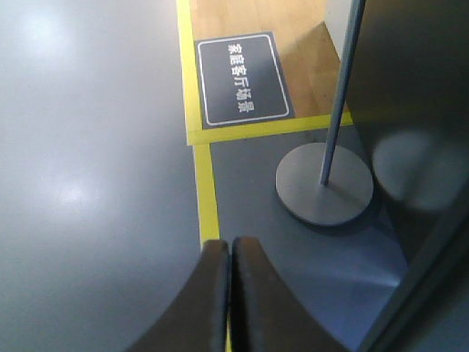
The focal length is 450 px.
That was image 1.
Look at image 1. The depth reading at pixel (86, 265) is 1.20 m.
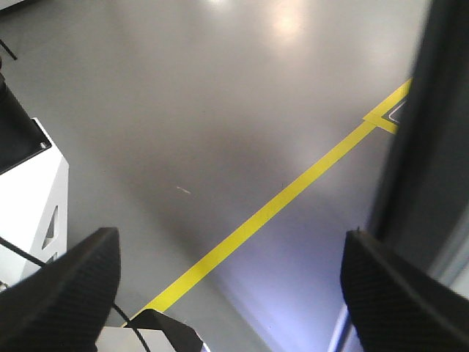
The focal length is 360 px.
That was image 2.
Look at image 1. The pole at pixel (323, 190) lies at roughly 1.23 m from the camera.
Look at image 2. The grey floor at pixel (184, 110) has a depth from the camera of 1.78 m.
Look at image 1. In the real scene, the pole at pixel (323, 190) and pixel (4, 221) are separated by 0.91 m, point to point.
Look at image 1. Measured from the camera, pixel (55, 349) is 1.10 m away.
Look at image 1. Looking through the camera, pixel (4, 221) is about 1.30 m away.
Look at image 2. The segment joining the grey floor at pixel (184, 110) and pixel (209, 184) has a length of 0.51 m.
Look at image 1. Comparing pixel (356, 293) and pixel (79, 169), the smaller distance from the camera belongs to pixel (356, 293).
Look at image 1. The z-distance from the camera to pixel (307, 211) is 1.20 m.
